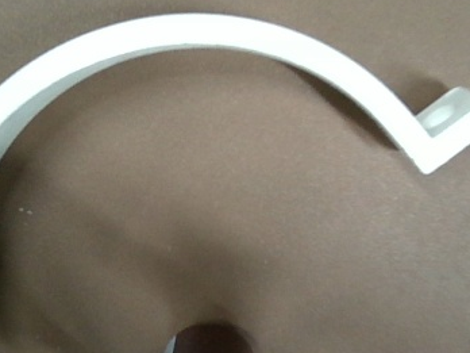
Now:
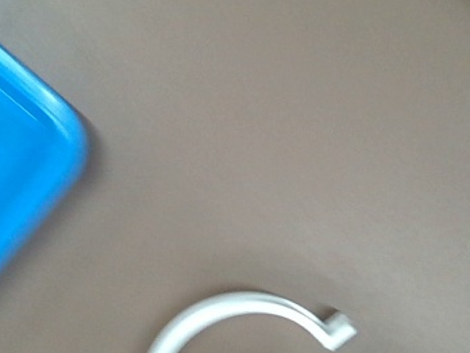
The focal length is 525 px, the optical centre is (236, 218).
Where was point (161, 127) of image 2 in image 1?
out of view
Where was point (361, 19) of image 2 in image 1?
out of view
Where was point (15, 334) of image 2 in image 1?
out of view
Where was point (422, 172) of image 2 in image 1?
out of view
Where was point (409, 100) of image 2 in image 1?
out of view
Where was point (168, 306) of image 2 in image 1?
out of view
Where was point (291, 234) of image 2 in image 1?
out of view
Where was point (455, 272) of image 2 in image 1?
out of view
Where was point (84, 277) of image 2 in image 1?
out of view
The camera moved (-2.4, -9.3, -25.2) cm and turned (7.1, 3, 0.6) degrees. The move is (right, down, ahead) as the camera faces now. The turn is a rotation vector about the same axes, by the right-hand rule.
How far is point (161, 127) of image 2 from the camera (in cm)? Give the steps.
In image 1: out of view, so can't triangulate
Depth: about 38.3 cm
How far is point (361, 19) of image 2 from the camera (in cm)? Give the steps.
In image 1: out of view, so can't triangulate
Depth: about 38.9 cm
